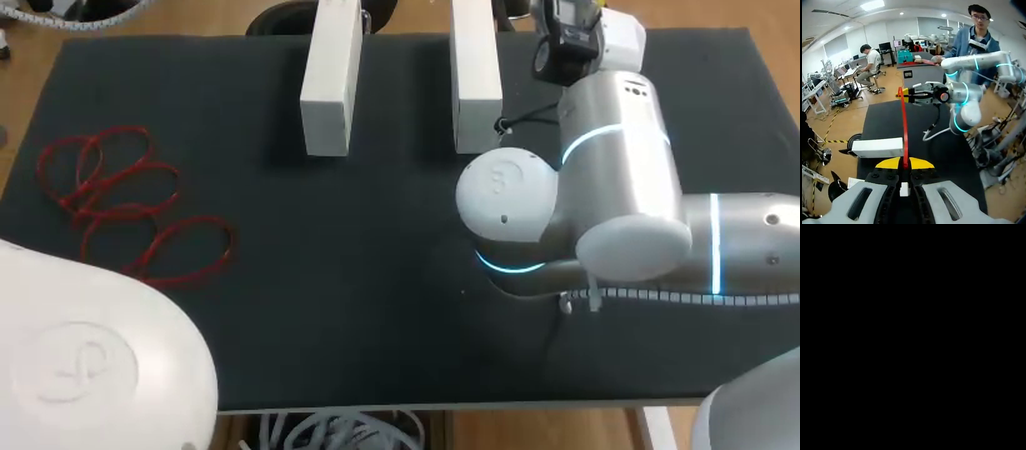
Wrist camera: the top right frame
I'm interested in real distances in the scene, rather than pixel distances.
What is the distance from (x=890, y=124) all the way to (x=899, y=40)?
4457 millimetres

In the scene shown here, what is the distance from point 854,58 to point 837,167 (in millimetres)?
4855

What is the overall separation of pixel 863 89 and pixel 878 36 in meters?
3.105

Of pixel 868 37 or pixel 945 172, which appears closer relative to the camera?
pixel 945 172

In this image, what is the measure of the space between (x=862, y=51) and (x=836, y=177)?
7.549ft

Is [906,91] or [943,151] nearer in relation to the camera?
[906,91]

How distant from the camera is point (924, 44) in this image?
413.3 cm

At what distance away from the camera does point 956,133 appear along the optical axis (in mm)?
462

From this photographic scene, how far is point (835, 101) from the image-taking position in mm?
2095

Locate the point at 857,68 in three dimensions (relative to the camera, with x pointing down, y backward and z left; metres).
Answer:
(-1.154, -2.108, 1.444)

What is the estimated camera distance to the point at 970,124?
35.6 cm

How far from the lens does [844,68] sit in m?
1.912

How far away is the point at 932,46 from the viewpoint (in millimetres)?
4155

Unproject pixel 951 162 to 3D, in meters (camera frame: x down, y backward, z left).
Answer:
(0.273, -0.468, -0.212)

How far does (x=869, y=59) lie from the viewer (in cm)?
170.8

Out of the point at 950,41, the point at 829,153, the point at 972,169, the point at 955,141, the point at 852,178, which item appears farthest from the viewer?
the point at 950,41

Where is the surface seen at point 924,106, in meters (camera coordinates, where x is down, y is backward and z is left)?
(-0.044, -0.806, -0.086)

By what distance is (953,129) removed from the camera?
453 millimetres

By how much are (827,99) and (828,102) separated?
0.412 metres

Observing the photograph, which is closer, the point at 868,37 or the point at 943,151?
the point at 943,151

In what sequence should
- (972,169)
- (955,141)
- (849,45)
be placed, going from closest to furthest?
(972,169), (955,141), (849,45)

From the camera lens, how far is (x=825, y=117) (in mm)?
1917

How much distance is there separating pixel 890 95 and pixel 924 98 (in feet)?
7.315
